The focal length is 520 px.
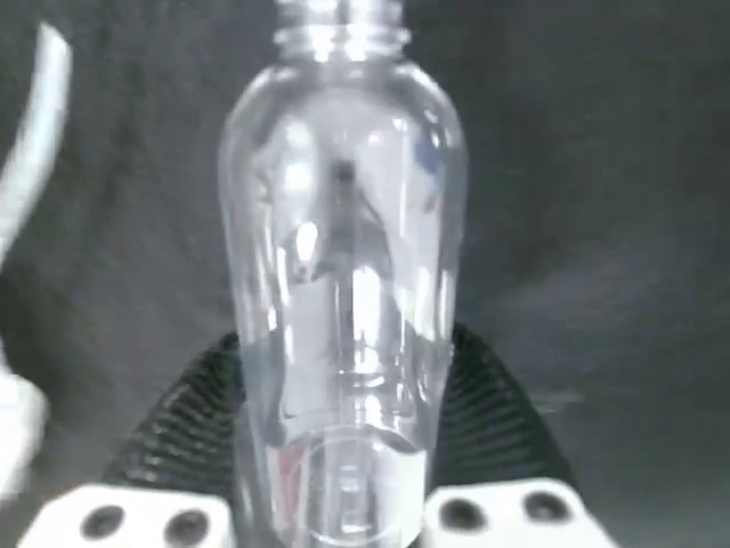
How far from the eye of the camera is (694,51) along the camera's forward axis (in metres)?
0.10

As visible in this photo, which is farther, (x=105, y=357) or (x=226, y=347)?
(x=105, y=357)

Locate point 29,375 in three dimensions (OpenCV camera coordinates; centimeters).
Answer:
(-9.5, 3.1, 14.9)

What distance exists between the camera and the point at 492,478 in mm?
83

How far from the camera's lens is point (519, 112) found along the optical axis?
0.358ft

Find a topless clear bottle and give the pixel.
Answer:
[341, 264]

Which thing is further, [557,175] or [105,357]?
[105,357]

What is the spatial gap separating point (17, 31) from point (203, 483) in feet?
0.31

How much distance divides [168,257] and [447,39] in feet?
0.27

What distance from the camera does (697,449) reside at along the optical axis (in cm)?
15.6

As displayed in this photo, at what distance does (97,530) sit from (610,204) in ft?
0.38

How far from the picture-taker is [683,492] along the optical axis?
16.5 cm

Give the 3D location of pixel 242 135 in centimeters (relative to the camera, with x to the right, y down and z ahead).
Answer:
(-2.5, -2.9, 11.2)

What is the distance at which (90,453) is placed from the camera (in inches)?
6.47

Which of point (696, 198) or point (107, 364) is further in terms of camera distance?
point (107, 364)

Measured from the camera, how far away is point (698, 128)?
11.0cm

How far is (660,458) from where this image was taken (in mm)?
158

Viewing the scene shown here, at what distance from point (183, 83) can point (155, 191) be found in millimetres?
26
